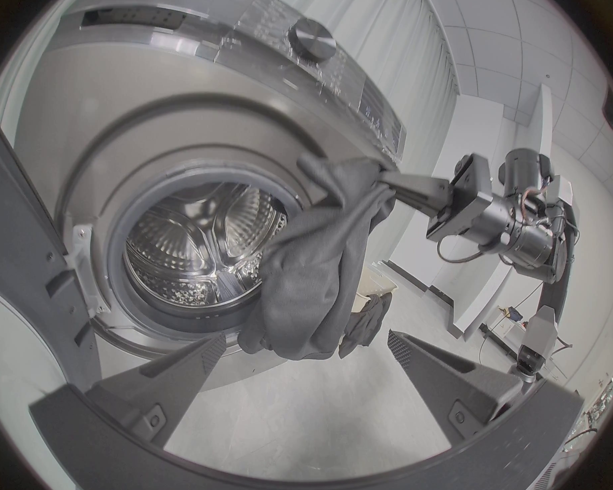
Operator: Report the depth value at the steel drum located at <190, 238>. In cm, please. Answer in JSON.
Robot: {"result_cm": 46.1}
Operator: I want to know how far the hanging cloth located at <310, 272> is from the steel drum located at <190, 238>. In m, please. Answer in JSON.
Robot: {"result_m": 0.474}
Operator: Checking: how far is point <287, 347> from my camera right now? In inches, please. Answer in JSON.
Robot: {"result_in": 6.4}
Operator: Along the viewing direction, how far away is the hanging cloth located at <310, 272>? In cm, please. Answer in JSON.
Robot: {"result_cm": 14.6}
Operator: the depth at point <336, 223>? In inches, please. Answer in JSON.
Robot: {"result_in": 5.7}
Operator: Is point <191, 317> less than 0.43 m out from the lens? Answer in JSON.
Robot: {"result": true}
